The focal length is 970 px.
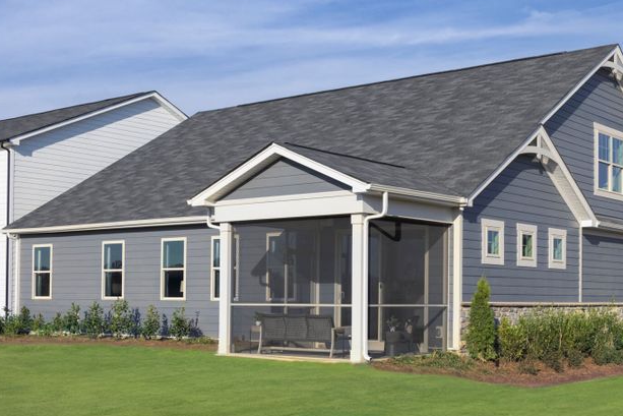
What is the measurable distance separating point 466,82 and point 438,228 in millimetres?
7798

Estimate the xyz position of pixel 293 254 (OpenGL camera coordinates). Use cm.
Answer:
(-41, -105, -2166)

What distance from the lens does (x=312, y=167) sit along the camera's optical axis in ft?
57.9

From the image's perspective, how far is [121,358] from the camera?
19415 millimetres

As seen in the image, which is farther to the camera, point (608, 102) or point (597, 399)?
point (608, 102)

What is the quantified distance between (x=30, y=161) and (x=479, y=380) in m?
18.9

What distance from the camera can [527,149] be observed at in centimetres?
2071

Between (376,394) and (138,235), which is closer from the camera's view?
(376,394)

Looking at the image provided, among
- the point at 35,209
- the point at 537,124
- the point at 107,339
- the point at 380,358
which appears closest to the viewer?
the point at 380,358

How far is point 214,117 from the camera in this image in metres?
32.5

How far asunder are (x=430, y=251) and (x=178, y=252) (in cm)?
779

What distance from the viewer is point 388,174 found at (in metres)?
18.3

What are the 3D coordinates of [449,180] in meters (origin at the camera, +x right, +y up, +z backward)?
(2.79, 0.55, -19.45)

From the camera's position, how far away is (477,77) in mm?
25889

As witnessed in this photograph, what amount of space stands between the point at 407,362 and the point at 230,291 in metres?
4.21

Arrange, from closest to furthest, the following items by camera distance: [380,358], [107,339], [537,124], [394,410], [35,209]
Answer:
1. [394,410]
2. [380,358]
3. [537,124]
4. [107,339]
5. [35,209]

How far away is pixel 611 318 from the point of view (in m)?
20.2

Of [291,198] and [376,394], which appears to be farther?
[291,198]

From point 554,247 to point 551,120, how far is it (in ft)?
9.99

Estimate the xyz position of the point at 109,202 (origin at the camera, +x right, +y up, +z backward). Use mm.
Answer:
(-5689, 141, -27502)

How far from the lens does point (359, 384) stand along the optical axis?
14488 millimetres

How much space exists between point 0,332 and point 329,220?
35.7 ft

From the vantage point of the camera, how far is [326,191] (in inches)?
694
